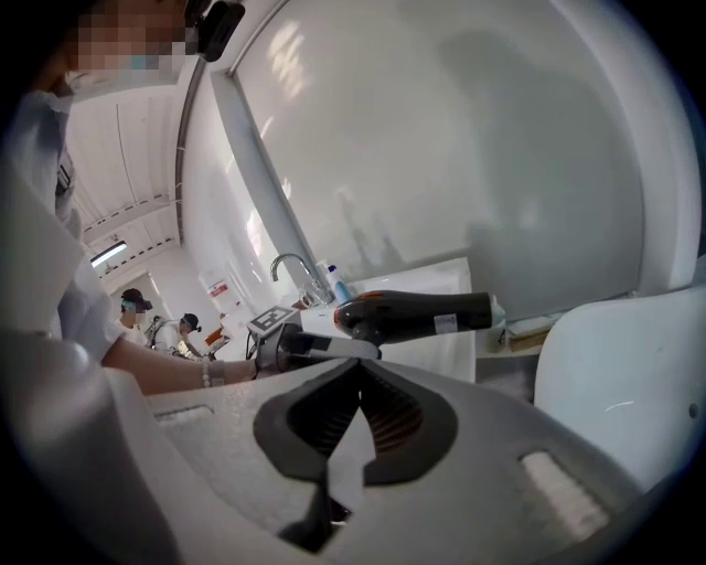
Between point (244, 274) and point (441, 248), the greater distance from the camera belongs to point (244, 274).
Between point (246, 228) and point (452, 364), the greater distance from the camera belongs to point (246, 228).
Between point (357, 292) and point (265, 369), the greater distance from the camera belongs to point (357, 292).
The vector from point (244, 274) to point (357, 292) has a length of 1227 mm.
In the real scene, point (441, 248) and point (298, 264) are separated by 744 mm, point to point.
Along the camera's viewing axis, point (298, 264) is 935 mm out.
